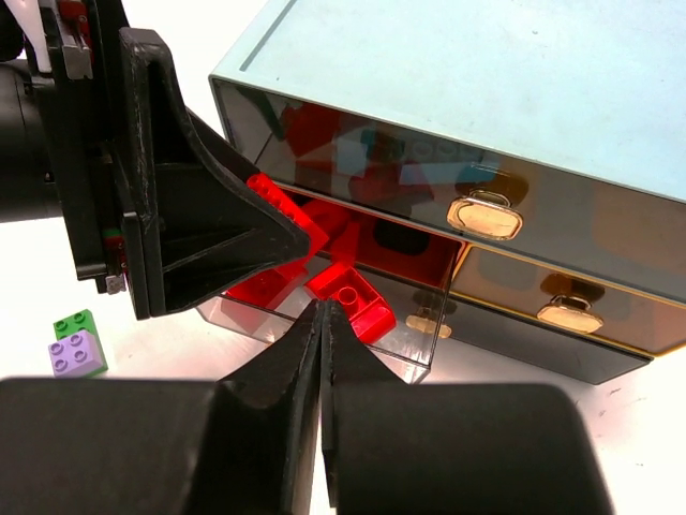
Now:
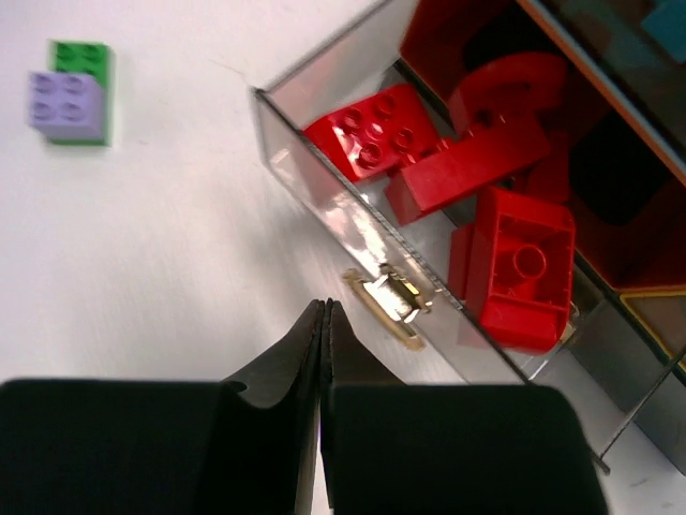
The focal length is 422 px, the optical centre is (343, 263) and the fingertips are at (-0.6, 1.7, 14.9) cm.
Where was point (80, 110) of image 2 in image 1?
[83, 353]
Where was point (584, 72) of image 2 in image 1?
[333, 203]
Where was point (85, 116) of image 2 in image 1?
[87, 355]
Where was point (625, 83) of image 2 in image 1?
[355, 201]
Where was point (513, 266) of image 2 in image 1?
[341, 303]
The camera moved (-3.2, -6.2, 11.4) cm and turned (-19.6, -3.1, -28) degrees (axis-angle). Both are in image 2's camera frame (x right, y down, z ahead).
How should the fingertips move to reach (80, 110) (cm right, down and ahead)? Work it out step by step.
Match in image 1: (83, 353)
Lens distortion: small
Without the rotation = (83, 353) rotated by (19.6, 3.1, 28) degrees = (127, 84)
Parallax in x = 127 - 80 = 47 px
Pixels from centre = 127 - 343 = -216 px
Depth = (focal length * move right - pixels from centre * move ahead) / parallax = (422 * (-3.2) - (-216) * 11.4) / 47 = (-1350.4 - (-2462.4)) / 47 = 1112 / 47 = 23.7 cm
Right of the camera ~ -15.0 cm
Down from the camera ~ -8.7 cm
From the fingertips = (right, down, depth) - fingertips = (-15.0, -8.7, 23.7) - (-0.6, 1.7, 14.9) = (-14.4, -10.4, 8.8) cm
Would the fingertips close on that exact spot? no
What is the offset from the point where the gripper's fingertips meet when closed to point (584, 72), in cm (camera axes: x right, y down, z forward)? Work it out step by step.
Match in image 1: (333, 203)
Lens distortion: small
Without the rotation = (333, 203) rotated by (19.6, 3.1, 28) degrees = (426, 56)
Parallax in x = 426 - 584 = -158 px
Pixels from centre = 426 - 343 = 83 px
Depth = (focal length * move right - pixels from centre * move ahead) / parallax = (422 * (-3.2) - 83 * 11.4) / (-158) = (-1350.4 - 946.2) / (-158) = -2296.6 / (-158) = 14.5 cm
Right of the camera ~ 8.4 cm
Down from the camera ~ -6.7 cm
From the fingertips = (right, down, depth) - fingertips = (8.4, -6.7, 14.5) - (-0.6, 1.7, 14.9) = (9.0, -8.4, -0.4) cm
Would the fingertips close on that exact spot? no
